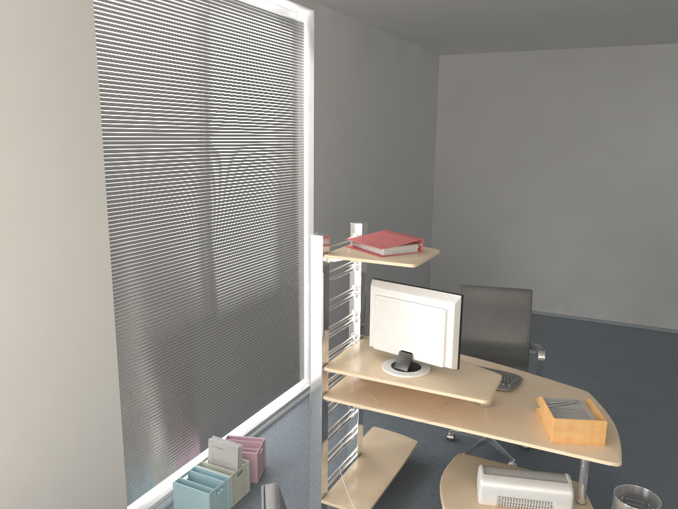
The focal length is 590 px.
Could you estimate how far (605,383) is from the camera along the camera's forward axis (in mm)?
5009

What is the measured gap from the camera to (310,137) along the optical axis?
444cm

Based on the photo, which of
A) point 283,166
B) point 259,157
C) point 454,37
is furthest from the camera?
point 454,37

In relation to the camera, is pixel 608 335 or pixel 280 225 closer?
pixel 280 225

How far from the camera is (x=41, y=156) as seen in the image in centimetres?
240

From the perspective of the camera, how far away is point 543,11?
177 inches

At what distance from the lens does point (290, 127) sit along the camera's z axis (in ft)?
13.9

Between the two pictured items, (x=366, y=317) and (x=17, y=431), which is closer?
(x=17, y=431)

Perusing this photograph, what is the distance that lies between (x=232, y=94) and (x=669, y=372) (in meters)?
4.47

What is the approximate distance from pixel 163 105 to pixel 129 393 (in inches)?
59.8

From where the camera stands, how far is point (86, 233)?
2.64 meters

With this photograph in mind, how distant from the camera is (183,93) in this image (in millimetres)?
3213

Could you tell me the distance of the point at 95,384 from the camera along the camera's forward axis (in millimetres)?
2775

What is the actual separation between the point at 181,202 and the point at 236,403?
148 cm

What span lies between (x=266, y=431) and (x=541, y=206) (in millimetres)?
4257

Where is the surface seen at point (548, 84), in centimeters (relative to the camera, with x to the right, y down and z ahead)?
(232, -188, 650)

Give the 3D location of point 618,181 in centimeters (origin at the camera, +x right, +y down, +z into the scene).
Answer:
(303, -79, 635)

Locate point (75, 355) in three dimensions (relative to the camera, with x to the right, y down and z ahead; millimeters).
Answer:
(-1192, 456, 2652)

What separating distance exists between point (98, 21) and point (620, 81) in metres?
5.42

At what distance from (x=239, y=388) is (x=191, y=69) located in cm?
207

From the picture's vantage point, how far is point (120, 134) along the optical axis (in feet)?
9.35

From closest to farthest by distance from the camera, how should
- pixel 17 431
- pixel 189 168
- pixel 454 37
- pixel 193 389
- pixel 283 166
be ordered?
pixel 17 431
pixel 189 168
pixel 193 389
pixel 283 166
pixel 454 37
